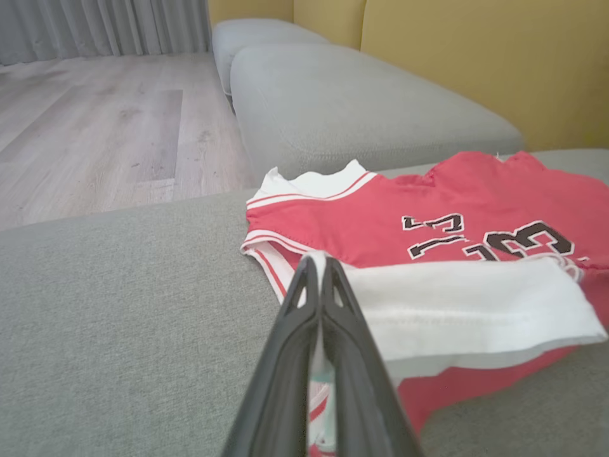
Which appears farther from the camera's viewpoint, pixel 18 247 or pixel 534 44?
pixel 534 44

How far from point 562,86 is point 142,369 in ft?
2.822

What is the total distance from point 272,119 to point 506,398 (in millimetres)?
648

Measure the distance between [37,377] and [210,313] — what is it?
0.107 metres

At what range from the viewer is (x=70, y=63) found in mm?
2684

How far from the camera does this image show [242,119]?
3.435 ft

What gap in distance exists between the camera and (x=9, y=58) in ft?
8.852

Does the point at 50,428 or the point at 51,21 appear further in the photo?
the point at 51,21

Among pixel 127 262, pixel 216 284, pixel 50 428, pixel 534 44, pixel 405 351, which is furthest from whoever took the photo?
pixel 534 44

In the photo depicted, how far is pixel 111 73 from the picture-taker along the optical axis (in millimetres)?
2350

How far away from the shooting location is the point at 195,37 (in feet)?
9.883

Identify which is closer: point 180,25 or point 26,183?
point 26,183

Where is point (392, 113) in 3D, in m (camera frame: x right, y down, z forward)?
(0.180, -0.235, 0.635)

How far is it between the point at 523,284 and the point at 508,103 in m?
0.809

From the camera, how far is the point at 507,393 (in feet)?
0.559

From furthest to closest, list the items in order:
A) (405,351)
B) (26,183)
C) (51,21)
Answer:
(51,21)
(26,183)
(405,351)

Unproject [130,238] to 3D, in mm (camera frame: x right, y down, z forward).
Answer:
(-163, 9, 296)

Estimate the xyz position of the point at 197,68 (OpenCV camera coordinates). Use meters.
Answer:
(-0.845, -1.264, 2.516)

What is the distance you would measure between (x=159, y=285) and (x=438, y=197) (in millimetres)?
281

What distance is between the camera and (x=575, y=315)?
11.0 cm

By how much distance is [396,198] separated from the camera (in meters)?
0.325

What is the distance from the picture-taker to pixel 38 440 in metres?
0.155

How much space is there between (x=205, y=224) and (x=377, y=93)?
57.5 cm
